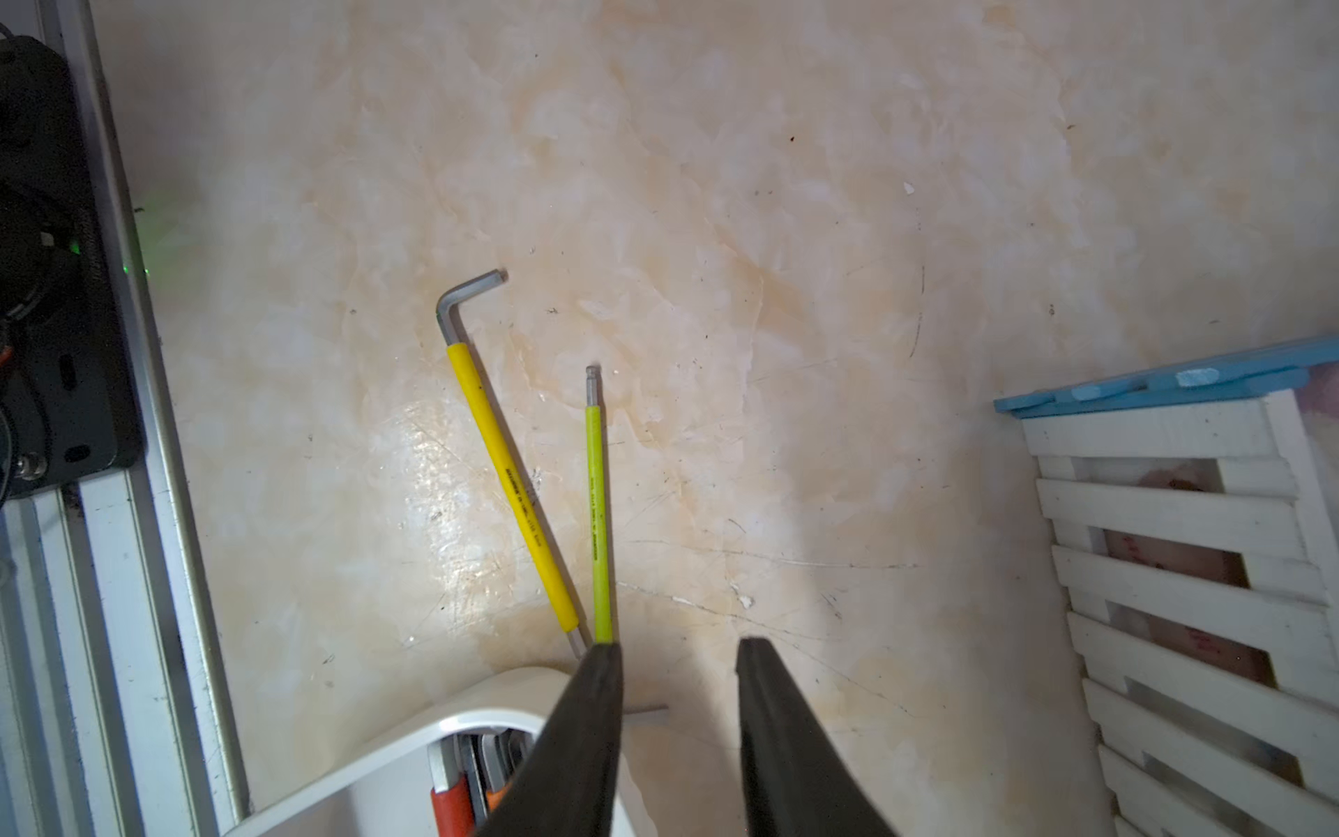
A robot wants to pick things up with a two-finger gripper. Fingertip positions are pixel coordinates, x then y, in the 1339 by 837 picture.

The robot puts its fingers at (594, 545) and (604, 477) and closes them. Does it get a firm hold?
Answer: No

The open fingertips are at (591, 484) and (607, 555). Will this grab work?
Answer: No

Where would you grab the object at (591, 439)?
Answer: [[569, 505], [628, 498]]

